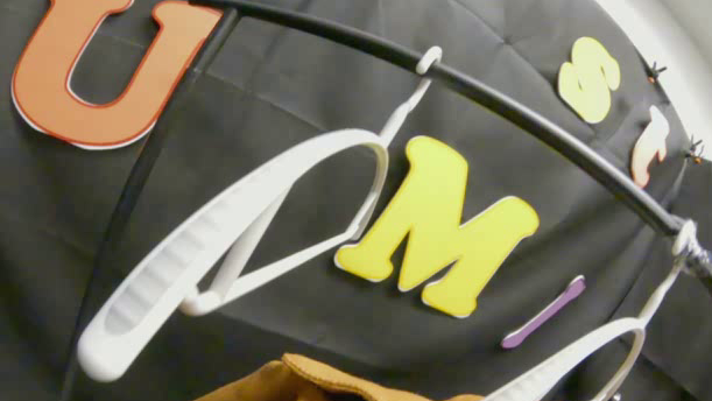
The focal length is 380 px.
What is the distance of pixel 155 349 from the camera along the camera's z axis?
51.2 cm

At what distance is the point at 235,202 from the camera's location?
8.4 cm

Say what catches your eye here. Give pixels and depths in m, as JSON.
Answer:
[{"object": "black rail", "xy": [535, 127], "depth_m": 0.216}, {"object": "black upright pole", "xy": [119, 222], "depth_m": 0.277}]

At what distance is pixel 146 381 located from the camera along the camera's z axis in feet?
1.717

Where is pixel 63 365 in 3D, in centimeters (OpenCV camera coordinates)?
(-55.5, 34.7, 48.1)

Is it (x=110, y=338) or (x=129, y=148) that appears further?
(x=129, y=148)

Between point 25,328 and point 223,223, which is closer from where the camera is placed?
point 223,223

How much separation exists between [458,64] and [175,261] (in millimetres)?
613

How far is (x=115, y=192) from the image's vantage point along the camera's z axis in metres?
0.441

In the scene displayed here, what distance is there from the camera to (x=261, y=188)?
0.296ft

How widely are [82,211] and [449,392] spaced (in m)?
0.857

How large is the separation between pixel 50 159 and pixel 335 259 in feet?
1.530

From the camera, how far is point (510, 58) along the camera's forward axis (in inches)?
23.82

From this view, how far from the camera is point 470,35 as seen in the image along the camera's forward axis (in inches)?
22.44

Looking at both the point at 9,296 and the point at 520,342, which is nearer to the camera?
the point at 9,296

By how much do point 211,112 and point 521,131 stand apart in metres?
0.523

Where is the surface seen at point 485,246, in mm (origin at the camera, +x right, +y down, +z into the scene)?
(237, 85, 644)

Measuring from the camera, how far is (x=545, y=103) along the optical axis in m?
0.644
